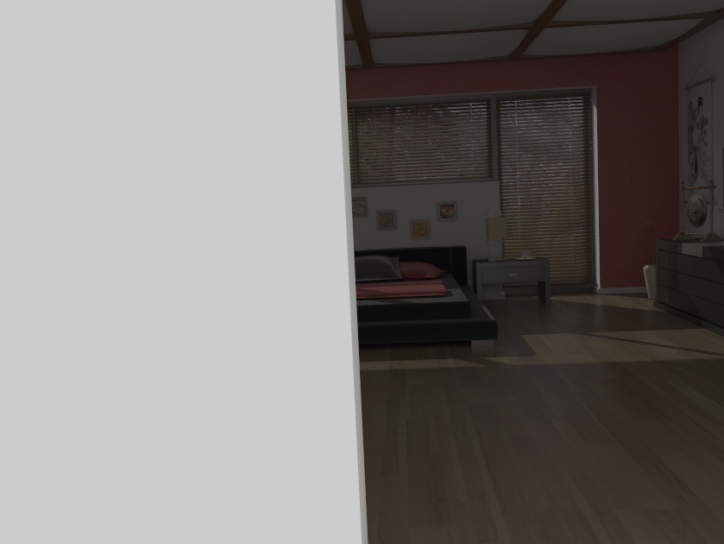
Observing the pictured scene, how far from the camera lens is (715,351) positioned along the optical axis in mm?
4940

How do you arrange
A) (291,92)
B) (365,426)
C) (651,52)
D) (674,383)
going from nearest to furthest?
(291,92)
(365,426)
(674,383)
(651,52)

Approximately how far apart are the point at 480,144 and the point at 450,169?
40cm

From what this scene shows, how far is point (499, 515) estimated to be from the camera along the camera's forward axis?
2.56 metres

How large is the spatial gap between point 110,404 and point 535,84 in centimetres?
687

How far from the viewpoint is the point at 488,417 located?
145 inches

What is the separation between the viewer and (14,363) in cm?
159

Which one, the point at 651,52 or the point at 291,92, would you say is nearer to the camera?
the point at 291,92

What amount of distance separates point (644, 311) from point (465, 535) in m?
4.76

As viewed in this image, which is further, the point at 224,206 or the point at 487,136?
the point at 487,136

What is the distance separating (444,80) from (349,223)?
6.43 meters

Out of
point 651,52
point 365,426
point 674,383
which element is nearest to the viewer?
point 365,426

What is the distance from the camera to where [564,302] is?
24.2 ft

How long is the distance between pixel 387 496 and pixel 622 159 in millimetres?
5897

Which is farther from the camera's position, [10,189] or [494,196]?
[494,196]

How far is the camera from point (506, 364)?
482cm

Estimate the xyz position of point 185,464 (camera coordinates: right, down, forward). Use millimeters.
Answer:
(-369, 400, 1590)

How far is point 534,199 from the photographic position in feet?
26.2

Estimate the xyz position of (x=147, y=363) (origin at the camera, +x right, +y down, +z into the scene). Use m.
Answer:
(-0.44, 0.19, 1.57)

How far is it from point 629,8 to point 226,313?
4.82 m

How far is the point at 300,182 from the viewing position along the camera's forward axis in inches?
60.0

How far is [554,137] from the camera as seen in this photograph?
7.93m

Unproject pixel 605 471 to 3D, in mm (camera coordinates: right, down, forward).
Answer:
(924, 759, 2914)
